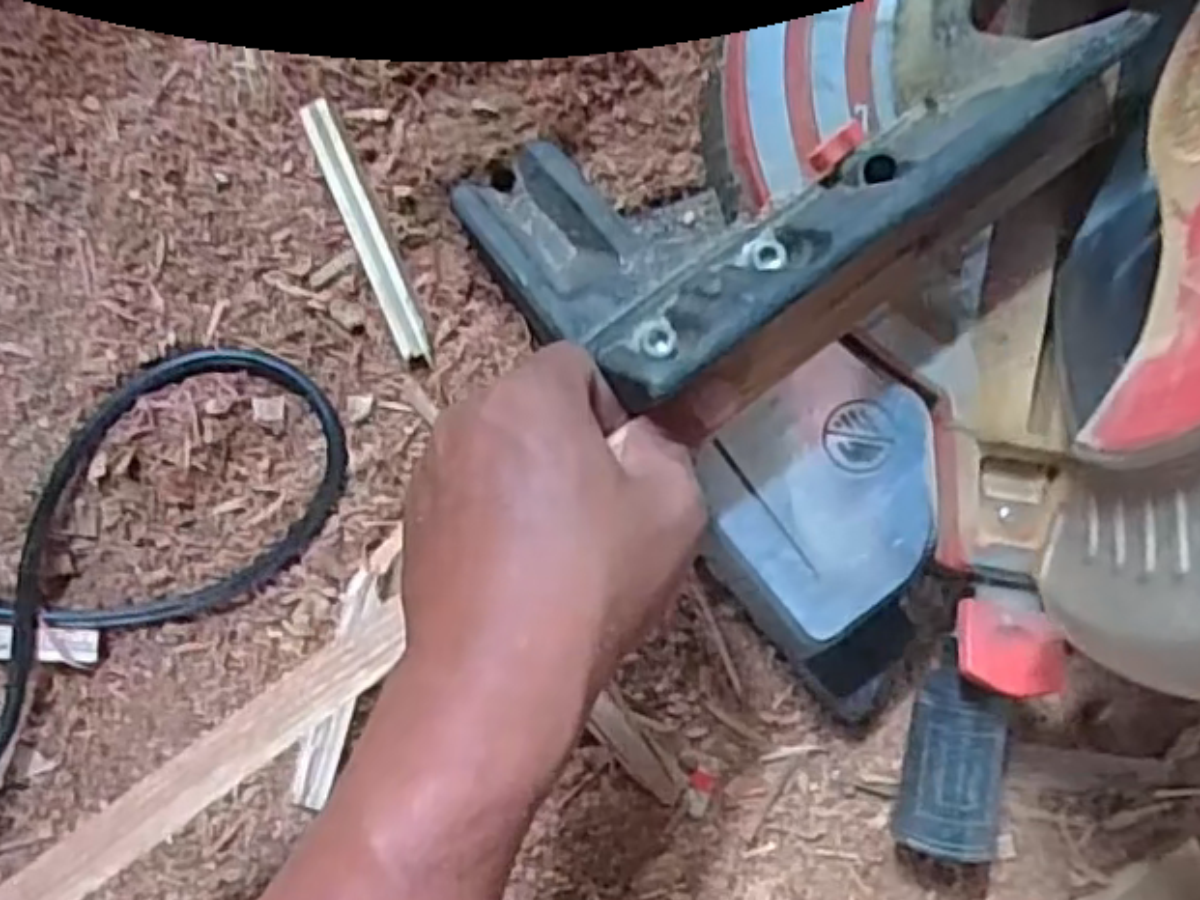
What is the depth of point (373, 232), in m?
0.433
